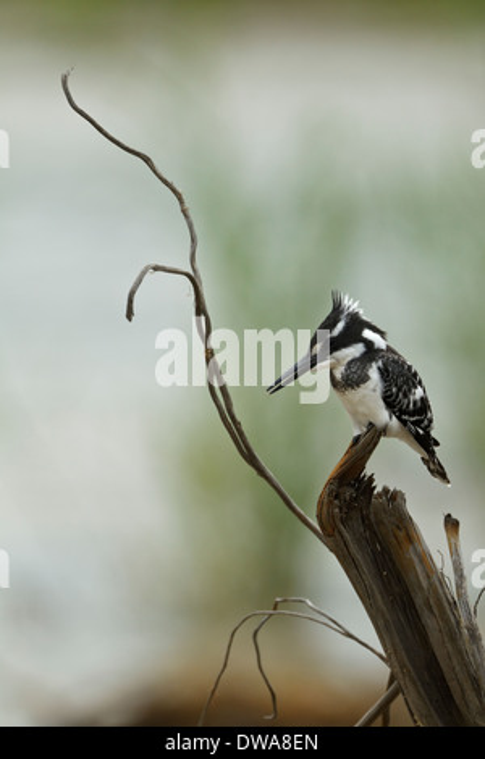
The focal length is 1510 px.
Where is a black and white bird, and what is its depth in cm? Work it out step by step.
Location: (371, 380)
Endpoints: (320, 325), (448, 483)
Size in pixels = √((448 − 320)² + (483 − 325)²) = 203 px
Physical size ≈ 19.0 cm
Distance from the camera = focal length × physical size / size in pixels = 1510 × 19.0 / 203 = 141.3 cm
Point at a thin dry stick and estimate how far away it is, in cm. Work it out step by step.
Location: (204, 314)
Endpoints: (68, 71), (320, 540)
Size in pixels = √((320 − 68)² + (540 − 71)²) = 532 px
Physical size ≈ 42.0 cm
Distance from the camera = focal length × physical size / size in pixels = 1510 × 42.0 / 532 = 119.2 cm
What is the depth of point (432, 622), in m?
1.17
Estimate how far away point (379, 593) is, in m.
1.18
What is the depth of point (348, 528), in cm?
118.3
